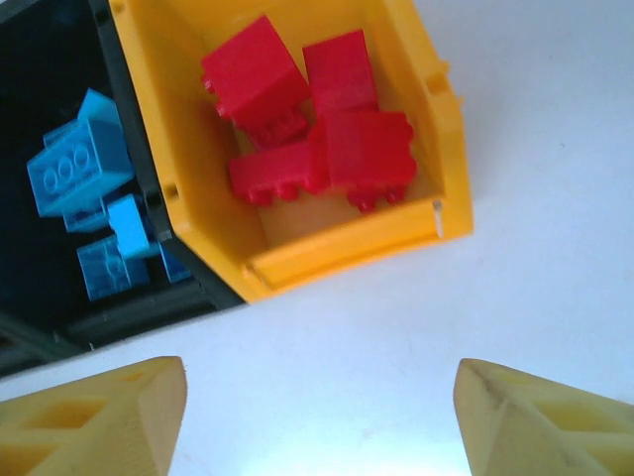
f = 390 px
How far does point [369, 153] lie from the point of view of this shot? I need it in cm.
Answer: about 16.9 centimetres
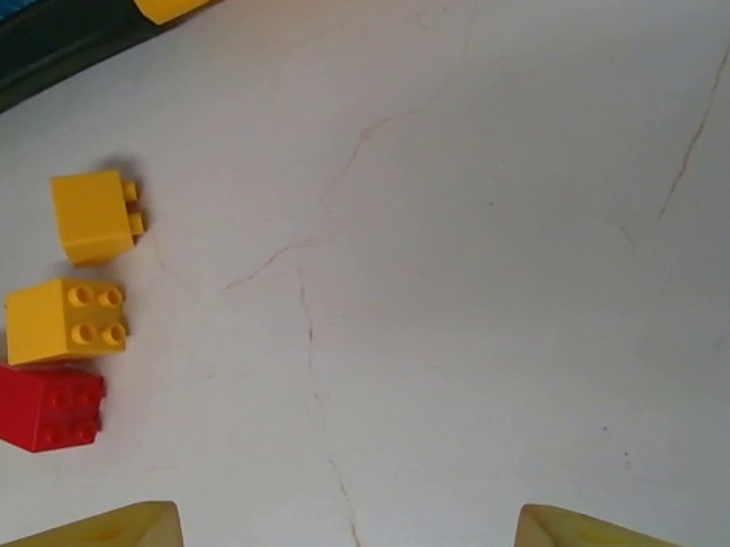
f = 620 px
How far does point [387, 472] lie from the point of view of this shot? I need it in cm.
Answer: about 21.0 centimetres
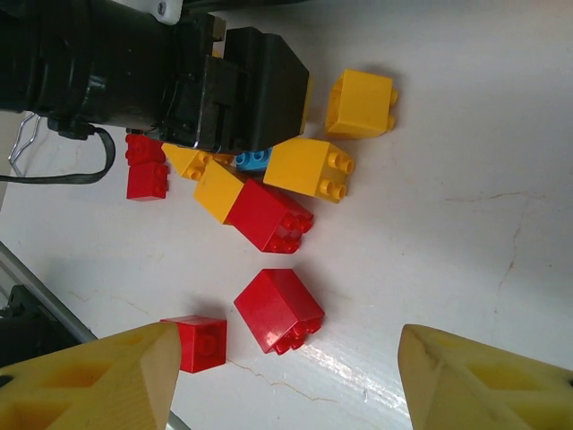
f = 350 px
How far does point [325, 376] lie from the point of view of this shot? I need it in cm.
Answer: about 21.3 centimetres
